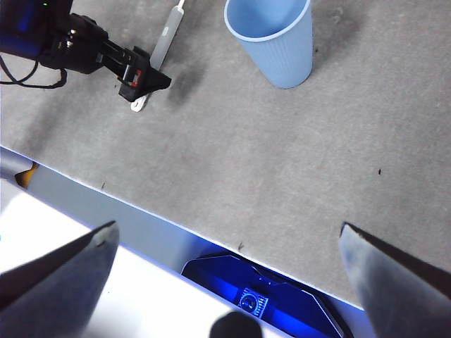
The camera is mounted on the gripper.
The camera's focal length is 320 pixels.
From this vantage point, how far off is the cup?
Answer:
roughly 11.1 inches
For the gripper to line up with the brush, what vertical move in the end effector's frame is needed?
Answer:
3.3 inches up
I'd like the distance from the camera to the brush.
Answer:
roughly 18.6 inches
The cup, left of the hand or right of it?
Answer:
right
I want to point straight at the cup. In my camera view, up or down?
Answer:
up
